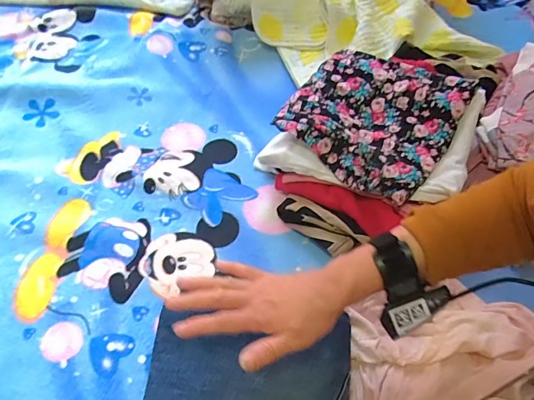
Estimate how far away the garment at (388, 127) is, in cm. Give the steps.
Endpoints: (301, 86), (445, 156)
Physical span ≈ 23.7 cm
Span in the image = sqrt((445 - 301)^2 + (156 - 86)^2) = 160 px
Focal length ≈ 390 px
Depth = focal length * physical span / span in the image = 390 * 23.7 / 160 = 57.8 cm
